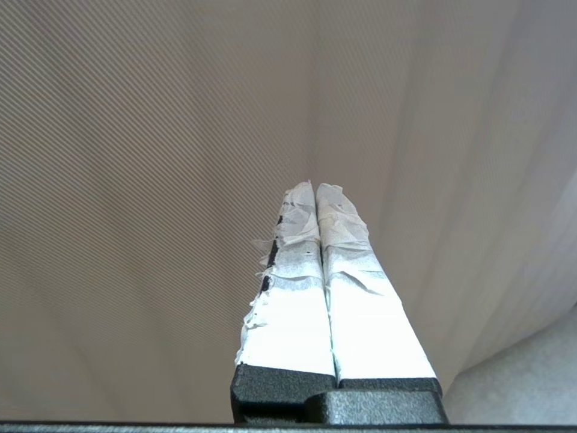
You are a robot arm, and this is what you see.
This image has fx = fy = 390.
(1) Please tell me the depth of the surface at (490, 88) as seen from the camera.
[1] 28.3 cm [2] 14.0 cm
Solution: 1
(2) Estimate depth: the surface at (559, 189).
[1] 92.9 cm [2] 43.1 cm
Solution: 2
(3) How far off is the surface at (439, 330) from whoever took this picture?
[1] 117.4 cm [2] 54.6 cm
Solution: 2
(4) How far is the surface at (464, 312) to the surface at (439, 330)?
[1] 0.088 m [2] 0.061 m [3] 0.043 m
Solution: 3
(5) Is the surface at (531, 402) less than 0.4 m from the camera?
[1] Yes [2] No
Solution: 2
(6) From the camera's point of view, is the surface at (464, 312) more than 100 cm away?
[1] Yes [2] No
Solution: 2
